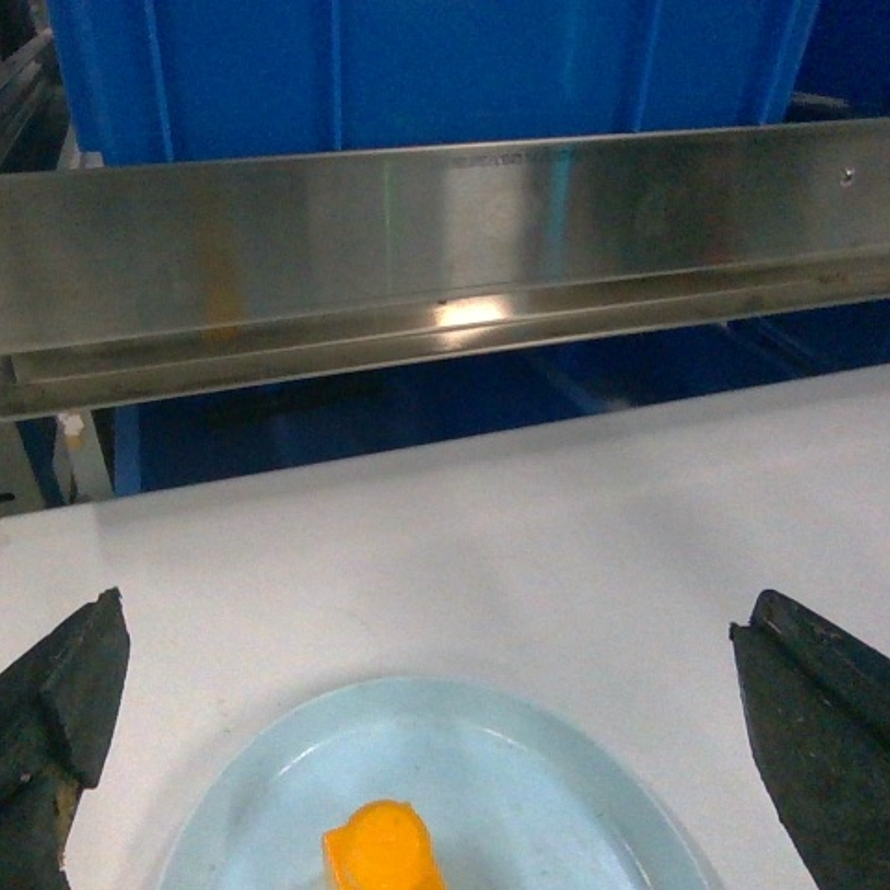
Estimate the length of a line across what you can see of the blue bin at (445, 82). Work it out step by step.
Actual span ≈ 31.9 cm
Opposite edges: (65, 82), (792, 82)
Span in pixels = 792 - 65 = 727 px
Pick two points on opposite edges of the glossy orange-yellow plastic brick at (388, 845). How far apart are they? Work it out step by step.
Actual span ≈ 3.2 cm
Opposite edges: (325, 845), (431, 845)
Span in pixels = 431 - 325 = 106 px
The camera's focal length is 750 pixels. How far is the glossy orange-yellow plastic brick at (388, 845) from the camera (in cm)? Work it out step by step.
Distance from the camera = focal length · actual span / span in pixels = 750 · 3.2 / 106 = 22.6 cm
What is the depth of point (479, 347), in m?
0.375
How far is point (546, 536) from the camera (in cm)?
39.3
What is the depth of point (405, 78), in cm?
29.8
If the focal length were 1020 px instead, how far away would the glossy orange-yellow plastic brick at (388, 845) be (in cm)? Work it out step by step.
Distance from the camera = focal length · actual span / span in pixels = 1020 · 3.2 / 106 = 30.8 cm
